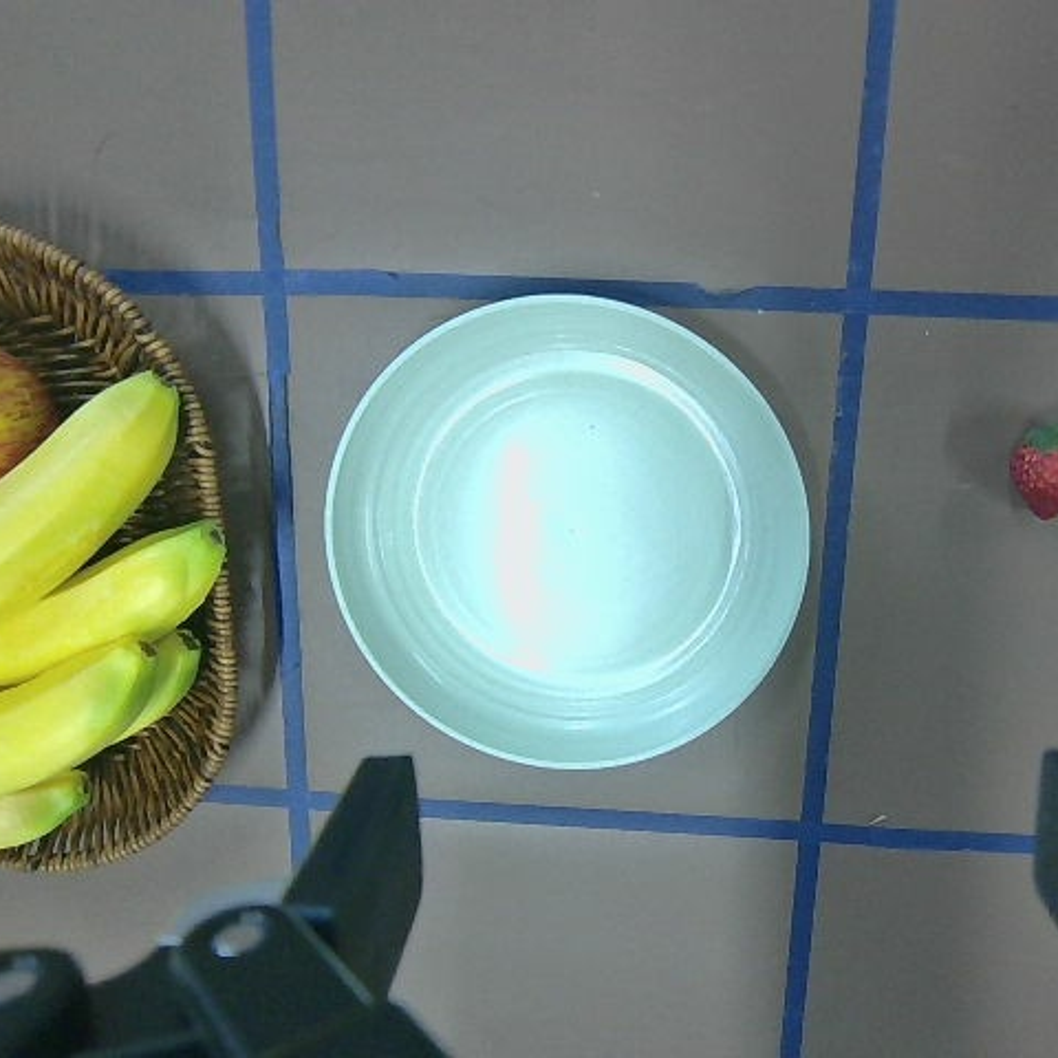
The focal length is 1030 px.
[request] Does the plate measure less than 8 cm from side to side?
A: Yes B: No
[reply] B: No
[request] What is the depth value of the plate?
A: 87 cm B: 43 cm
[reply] B: 43 cm
